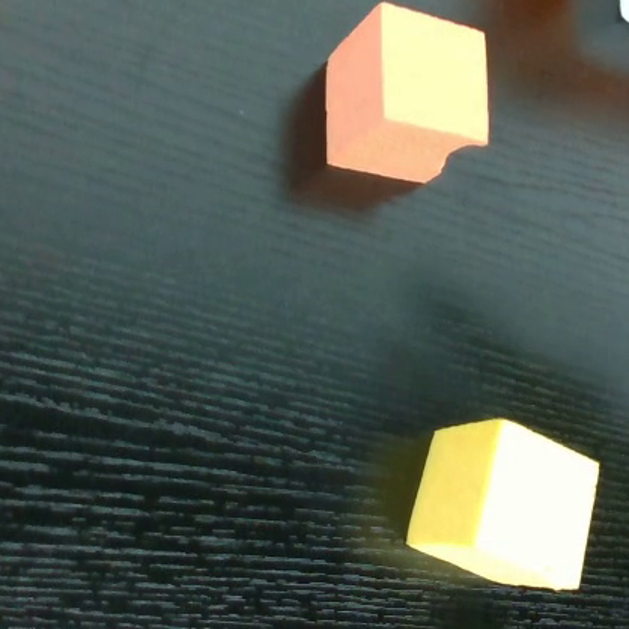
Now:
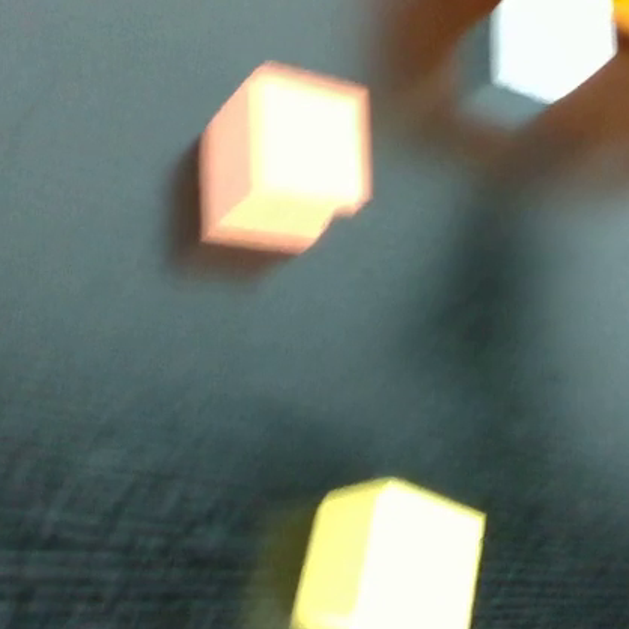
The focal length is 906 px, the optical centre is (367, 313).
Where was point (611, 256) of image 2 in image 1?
out of view
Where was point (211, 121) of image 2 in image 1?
[334, 52]
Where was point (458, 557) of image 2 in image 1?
[575, 495]
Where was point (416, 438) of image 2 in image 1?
[528, 380]
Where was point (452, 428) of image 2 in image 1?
[564, 372]
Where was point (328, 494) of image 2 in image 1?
[442, 428]
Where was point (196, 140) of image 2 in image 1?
[319, 70]
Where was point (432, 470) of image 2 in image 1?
[544, 413]
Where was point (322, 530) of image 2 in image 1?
[436, 461]
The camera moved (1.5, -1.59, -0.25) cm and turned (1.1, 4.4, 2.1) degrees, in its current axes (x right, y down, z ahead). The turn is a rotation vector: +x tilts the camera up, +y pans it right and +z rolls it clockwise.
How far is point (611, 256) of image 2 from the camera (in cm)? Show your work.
Same point in image 1: out of view, so can't triangulate
Estimated depth ≈ 39.7 cm
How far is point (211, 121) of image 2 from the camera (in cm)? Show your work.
Same point in image 1: (334, 52)
Lens distortion: small
Corrected for the turn = (334, 52) rotated by (-1.1, -4.4, -2.1) degrees = (255, 72)
Disparity in y = 72 − 121 = -49 px
Pixels from centre = 72 − 313 = -241 px
Depth = (focal length × move down − pixels from centre × move ahead) / disparity = (906 × (-1.59) − (-241) × (-0.25)) / (-49) = (-1440.54 − 60.25) / (-49) = -1500.79 / (-49) = 30.6 cm
